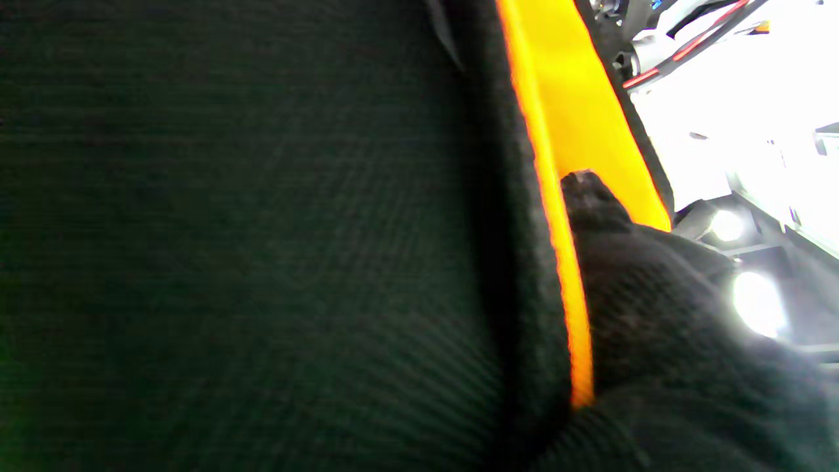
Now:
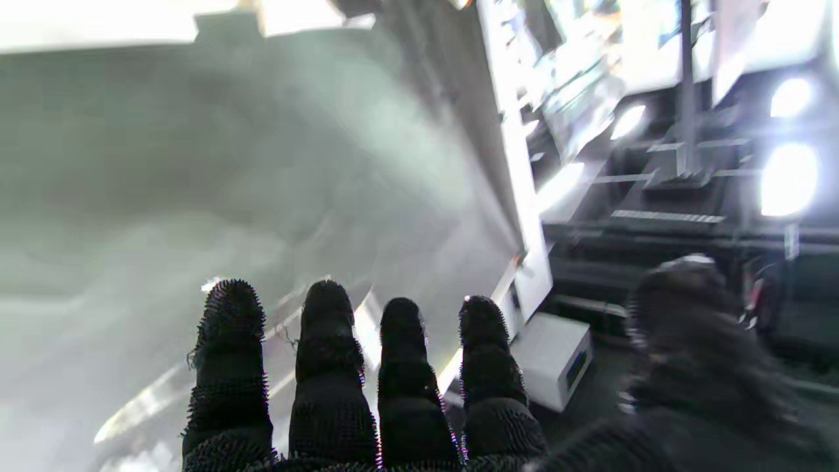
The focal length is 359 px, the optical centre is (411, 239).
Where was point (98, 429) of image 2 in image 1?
out of view
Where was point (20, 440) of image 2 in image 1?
out of view
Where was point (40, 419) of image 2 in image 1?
out of view
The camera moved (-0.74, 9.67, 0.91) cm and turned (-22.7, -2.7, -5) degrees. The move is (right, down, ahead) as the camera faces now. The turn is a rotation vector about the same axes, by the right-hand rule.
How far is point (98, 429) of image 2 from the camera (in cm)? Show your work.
Same point in image 1: out of view, so can't triangulate
Estimated depth ≈ 43.8 cm
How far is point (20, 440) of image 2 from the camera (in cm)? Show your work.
Same point in image 1: out of view, so can't triangulate
Estimated depth ≈ 38.0 cm
